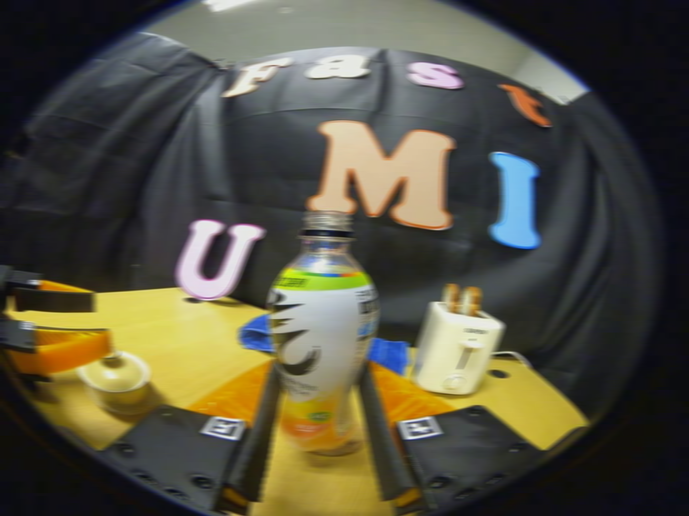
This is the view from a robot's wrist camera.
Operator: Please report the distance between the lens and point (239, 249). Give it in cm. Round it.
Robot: 69 centimeters
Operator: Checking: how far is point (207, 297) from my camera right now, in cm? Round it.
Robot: 62 centimeters
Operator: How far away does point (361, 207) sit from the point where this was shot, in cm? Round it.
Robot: 59 centimeters
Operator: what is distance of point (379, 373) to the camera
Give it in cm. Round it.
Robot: 12 centimeters
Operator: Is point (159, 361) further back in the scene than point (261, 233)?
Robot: No
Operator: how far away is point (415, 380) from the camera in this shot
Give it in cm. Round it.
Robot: 37 centimeters
